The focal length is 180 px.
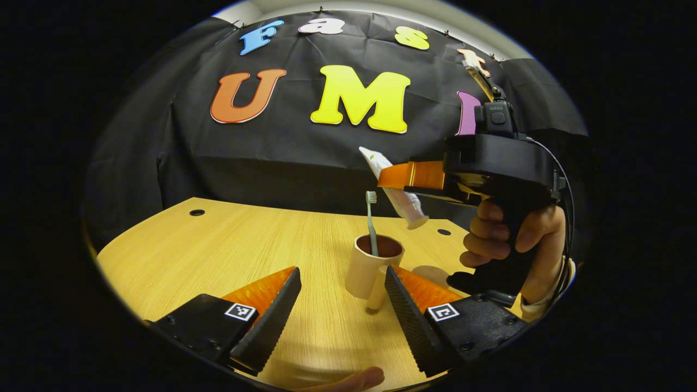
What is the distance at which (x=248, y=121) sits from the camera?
0.464 metres

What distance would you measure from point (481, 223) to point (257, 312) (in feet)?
0.583

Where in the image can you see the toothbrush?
(371, 223)

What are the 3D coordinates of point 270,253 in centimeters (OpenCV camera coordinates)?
(-14.6, 11.7, 29.7)

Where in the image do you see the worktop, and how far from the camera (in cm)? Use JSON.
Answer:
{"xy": [228, 251], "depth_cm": 26.6}

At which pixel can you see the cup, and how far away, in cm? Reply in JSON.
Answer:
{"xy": [372, 269], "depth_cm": 20.4}

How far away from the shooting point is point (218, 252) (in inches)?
9.89

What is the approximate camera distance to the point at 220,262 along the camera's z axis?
0.747 feet

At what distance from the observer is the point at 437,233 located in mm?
498

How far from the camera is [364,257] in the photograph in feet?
0.681

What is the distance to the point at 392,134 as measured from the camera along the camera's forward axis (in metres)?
0.535

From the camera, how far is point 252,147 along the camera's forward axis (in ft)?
1.591

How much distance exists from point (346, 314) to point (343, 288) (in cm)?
5.5

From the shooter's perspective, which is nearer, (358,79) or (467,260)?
(467,260)

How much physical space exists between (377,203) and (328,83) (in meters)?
0.520

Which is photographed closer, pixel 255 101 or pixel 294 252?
pixel 294 252

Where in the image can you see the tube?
[406,206]

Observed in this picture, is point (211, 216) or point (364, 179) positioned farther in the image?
point (364, 179)

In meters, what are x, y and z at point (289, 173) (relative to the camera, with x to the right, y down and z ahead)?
(-0.180, -0.093, 0.528)

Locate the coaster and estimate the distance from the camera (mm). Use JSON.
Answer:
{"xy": [430, 274], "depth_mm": 286}

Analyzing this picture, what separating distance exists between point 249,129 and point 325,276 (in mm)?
542

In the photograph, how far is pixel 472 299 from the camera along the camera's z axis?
0.063m
